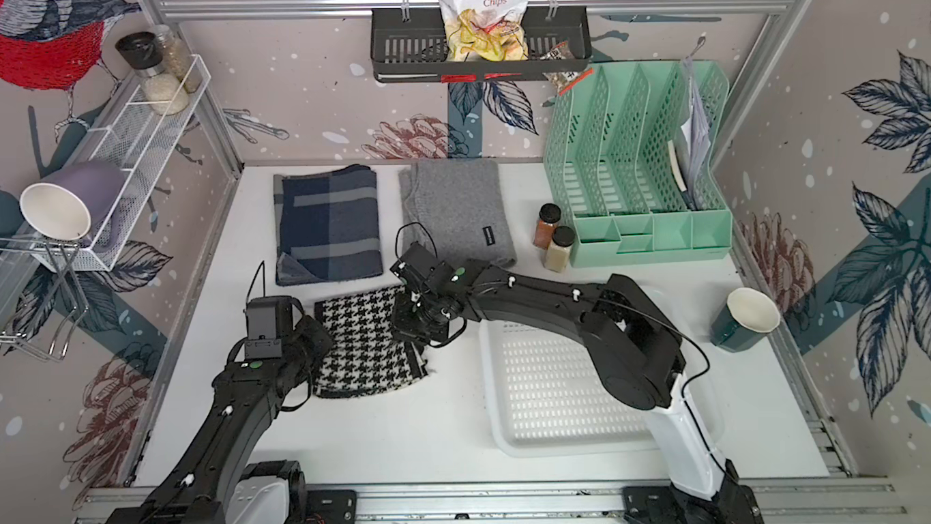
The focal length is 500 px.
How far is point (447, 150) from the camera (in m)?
1.270
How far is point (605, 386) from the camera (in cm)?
56.9
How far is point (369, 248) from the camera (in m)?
1.052
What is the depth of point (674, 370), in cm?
57.8
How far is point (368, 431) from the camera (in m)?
0.854
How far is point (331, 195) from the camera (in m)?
1.153
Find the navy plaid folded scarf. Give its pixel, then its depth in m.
(327, 222), 1.094 m
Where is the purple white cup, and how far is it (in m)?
(69, 202), 0.615 m
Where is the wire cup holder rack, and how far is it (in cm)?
(26, 292), 68.5 cm
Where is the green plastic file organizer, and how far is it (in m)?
(629, 150), 1.113 m
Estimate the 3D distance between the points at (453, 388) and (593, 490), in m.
0.270
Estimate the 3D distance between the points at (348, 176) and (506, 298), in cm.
65.6
